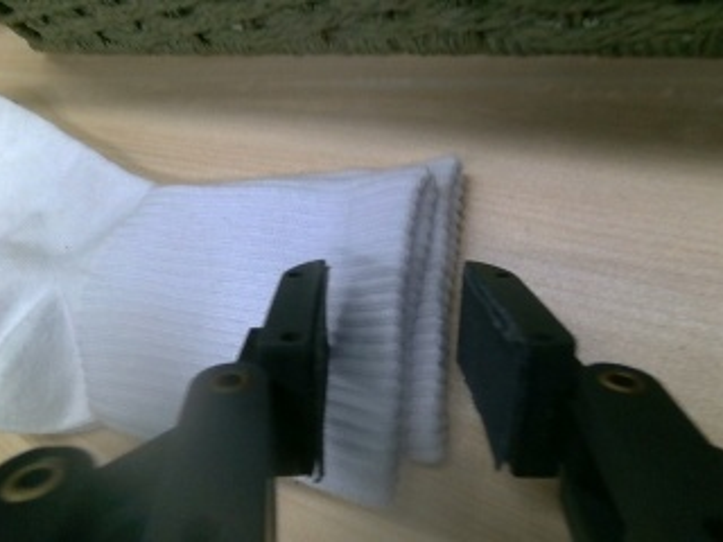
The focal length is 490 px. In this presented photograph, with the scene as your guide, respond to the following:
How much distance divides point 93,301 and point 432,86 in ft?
0.375

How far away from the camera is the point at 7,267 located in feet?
0.542

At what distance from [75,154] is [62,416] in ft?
0.316

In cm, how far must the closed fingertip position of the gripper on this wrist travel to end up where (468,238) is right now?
2.4

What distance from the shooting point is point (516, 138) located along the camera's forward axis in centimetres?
12.0

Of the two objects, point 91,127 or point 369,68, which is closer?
point 369,68

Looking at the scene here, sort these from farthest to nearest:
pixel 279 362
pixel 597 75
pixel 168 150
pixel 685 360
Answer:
pixel 168 150, pixel 597 75, pixel 685 360, pixel 279 362

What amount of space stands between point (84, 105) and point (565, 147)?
7.43 inches

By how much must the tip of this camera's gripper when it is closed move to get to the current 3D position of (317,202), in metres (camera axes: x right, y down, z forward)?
(-0.017, -0.023, 0.005)

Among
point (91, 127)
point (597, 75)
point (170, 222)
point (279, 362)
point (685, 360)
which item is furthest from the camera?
point (91, 127)

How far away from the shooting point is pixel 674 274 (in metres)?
0.099

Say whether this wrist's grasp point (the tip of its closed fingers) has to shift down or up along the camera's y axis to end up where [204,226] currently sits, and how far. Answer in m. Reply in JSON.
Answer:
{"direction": "up", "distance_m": 0.018}

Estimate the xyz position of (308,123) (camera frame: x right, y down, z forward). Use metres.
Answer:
(-0.016, -0.045, 0.149)

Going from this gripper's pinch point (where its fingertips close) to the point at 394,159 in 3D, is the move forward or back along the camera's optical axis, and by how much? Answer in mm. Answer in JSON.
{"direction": "forward", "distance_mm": 20}

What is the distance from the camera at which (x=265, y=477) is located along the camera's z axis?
5.2 centimetres

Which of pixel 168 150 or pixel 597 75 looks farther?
pixel 168 150

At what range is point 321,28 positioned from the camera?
0.142 m

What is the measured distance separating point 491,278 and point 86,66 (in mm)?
207

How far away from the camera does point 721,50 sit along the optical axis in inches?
4.11

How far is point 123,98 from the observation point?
191 mm

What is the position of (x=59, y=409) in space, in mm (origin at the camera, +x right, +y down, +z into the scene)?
(-88, 41, 141)

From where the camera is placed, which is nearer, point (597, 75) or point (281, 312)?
point (281, 312)

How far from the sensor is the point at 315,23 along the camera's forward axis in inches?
5.53

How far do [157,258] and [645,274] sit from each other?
0.121 meters

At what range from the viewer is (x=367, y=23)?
0.133m

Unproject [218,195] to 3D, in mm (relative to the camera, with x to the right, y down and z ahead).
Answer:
(-41, -22, 140)

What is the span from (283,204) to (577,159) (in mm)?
71
